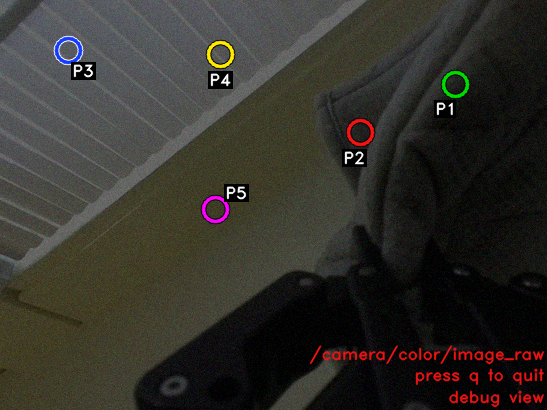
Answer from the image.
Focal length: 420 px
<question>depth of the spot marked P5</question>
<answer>Around 0.427 meters.</answer>
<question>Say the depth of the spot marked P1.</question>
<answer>It's about 0.131 meters away.</answer>
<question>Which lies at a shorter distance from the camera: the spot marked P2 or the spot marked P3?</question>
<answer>The spot marked P2, I think.</answer>
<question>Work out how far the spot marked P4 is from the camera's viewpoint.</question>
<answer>About 0.336 meters.</answer>
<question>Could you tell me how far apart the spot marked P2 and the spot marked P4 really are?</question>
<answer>roughly 0.179 meters</answer>
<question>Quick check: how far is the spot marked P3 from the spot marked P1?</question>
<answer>That's roughly 0.286 meters.</answer>
